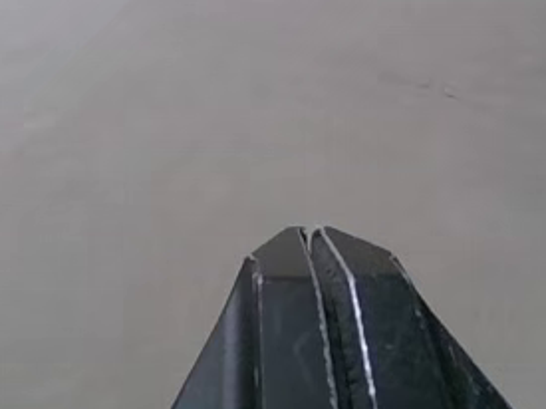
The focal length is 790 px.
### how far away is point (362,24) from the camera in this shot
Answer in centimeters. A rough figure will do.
23 cm

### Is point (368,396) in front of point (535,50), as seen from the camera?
yes

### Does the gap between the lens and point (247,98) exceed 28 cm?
no

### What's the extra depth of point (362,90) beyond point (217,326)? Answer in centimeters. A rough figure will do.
14 cm

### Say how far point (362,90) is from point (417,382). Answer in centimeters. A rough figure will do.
16 cm

